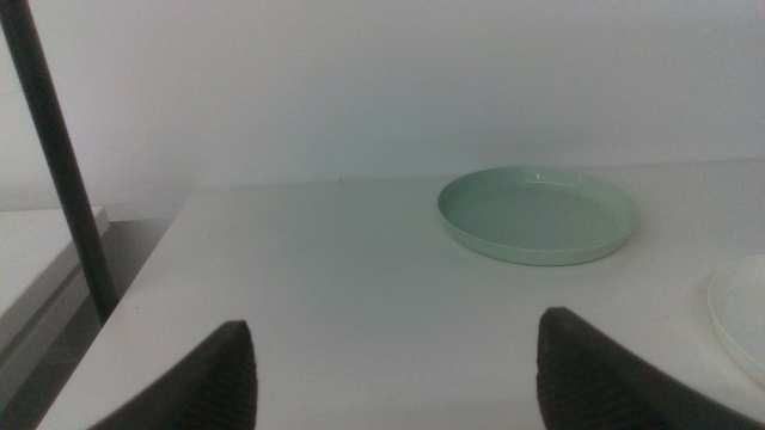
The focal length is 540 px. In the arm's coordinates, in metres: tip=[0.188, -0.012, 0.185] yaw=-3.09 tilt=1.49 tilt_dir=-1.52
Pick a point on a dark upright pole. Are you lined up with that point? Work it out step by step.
Dark upright pole: at (60, 167)
Going straight down, the gripper lands: below the picture
Error right in the picture ≈ -0.226 m
Error up in the picture ≈ 0.261 m
Picture right, in the arm's axes = (cos(yaw), sin(yaw)) = (cos(-3.09), sin(-3.09)) = (-0.999, -0.052)
Picture up, in the arm's axes = (-sin(yaw), cos(yaw)) = (0.052, -0.999)
Move = error right * picture right + error up * picture up = -0.226 * (-0.999, -0.052) + 0.261 * (0.052, -0.999) = (0.239, -0.249) m
New position = tip + move = (0.188, -0.012) + (0.239, -0.249) = (0.427, -0.261) m
Length of the move = sqrt(0.239^2 + (-0.249)^2) = 0.345 m
Lined up (within 0.02 m)? 0.345 >= 0.02, so no
